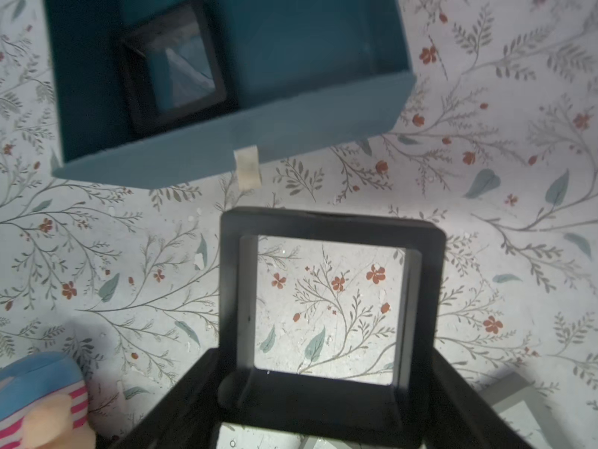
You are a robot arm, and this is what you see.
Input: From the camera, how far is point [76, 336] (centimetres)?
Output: 29.4 cm
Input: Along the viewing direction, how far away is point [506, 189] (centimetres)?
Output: 20.9 cm
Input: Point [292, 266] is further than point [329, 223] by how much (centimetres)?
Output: 16.8 cm
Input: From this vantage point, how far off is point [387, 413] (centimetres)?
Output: 8.3 cm
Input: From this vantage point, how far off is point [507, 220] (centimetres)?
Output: 20.8 cm
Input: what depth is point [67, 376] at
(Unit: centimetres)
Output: 25.7 cm
